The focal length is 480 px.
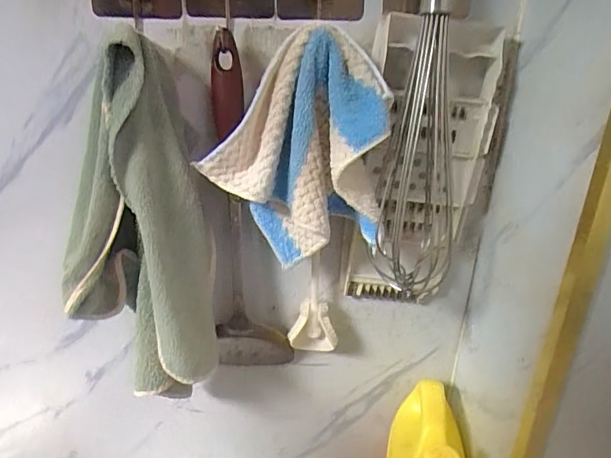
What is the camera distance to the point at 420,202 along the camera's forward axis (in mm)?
430

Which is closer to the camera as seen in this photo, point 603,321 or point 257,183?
point 603,321

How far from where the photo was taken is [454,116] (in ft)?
1.261

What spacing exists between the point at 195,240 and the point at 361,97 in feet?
0.591

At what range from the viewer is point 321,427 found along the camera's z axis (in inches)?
22.61

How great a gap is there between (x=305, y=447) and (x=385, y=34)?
18.56 inches

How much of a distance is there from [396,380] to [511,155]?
276 millimetres

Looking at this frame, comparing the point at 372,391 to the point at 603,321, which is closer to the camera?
the point at 603,321

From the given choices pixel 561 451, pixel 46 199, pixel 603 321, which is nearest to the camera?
pixel 603 321

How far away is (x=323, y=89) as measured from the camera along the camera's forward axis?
364 mm

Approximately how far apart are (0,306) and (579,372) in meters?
0.601

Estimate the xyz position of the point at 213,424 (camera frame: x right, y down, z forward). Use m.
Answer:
(-0.109, 0.231, 0.572)

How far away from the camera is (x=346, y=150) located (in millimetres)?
345

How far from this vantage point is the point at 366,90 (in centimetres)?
34.9

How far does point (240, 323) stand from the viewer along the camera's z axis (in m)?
0.465

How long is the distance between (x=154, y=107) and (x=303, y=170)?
0.393 feet

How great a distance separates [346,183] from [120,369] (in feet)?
1.149

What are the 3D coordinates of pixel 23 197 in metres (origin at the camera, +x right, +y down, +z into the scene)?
(-0.304, -0.034, 0.522)

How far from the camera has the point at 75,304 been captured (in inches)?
15.11

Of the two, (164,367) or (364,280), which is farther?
(364,280)

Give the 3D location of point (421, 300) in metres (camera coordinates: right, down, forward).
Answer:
(0.117, 0.073, 0.489)

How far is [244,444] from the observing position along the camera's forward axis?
1.924ft

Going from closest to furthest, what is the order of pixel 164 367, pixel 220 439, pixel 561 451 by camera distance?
pixel 561 451 < pixel 164 367 < pixel 220 439
